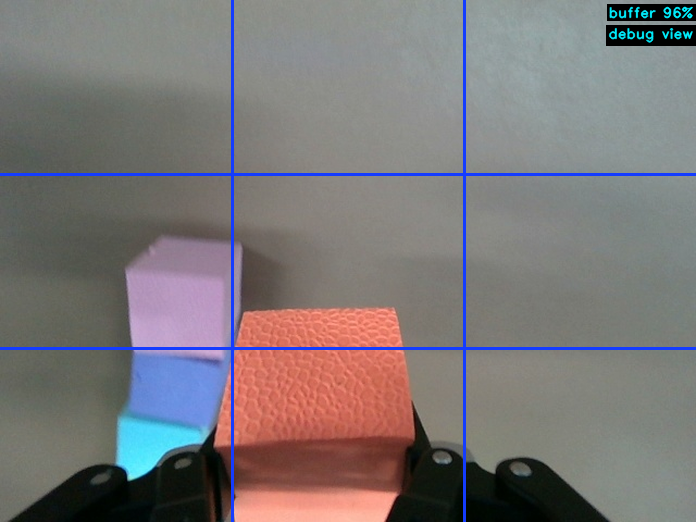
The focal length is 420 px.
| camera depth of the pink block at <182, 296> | 25.8 cm |
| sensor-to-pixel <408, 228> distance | 31.8 cm |
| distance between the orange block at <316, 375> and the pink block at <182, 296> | 15.9 cm |
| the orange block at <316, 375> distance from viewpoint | 12.9 cm |
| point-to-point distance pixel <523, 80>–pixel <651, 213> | 15.0 cm |
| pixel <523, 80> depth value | 27.8 cm |
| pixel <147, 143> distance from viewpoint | 28.5 cm |
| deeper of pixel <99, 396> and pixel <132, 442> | pixel <99, 396> |
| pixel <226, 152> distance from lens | 28.9 cm |
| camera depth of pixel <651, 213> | 32.1 cm |
